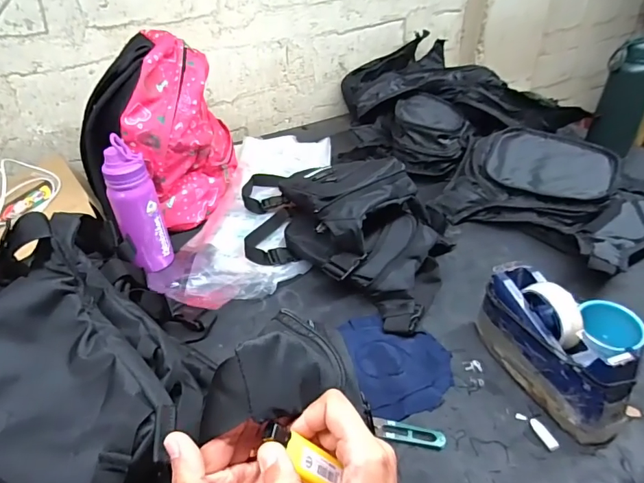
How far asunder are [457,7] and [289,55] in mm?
634

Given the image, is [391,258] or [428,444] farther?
[391,258]

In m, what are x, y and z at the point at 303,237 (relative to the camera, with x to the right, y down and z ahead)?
(-0.036, -0.007, 0.794)

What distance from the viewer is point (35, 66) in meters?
0.96

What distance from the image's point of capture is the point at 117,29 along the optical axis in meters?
1.01

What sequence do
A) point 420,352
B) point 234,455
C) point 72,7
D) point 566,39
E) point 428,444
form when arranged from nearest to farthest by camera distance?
point 234,455 → point 428,444 → point 420,352 → point 72,7 → point 566,39

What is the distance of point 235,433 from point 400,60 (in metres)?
1.34

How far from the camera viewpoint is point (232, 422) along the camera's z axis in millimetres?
248

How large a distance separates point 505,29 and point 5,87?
1492mm

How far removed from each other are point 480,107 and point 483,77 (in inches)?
4.19

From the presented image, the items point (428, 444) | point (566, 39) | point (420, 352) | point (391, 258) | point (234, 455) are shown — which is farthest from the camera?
point (566, 39)

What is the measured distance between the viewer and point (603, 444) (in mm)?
528

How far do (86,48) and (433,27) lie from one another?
1.04 m

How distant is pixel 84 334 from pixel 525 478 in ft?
1.67

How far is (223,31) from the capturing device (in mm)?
1136

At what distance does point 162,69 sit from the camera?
73.2 cm

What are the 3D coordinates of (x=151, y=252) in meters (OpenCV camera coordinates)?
(-0.320, 0.021, 0.785)

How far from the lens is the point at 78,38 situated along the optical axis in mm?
978

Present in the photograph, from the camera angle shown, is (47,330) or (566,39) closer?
(47,330)

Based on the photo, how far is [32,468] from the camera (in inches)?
14.89

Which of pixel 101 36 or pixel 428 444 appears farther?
pixel 101 36

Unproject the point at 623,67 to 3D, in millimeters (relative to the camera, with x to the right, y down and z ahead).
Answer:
(603, -350, 920)

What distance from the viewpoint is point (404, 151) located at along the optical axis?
0.99 meters
